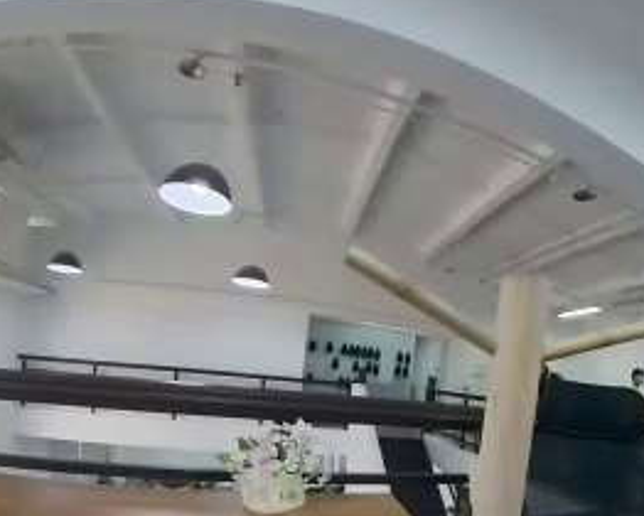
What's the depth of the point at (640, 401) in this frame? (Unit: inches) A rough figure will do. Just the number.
27
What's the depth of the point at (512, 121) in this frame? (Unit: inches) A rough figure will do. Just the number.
57
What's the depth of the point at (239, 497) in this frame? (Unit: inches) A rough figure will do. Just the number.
29
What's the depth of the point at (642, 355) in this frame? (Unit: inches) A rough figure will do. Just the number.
171
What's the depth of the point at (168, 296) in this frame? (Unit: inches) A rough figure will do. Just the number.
265
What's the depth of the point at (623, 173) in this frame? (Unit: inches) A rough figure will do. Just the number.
56
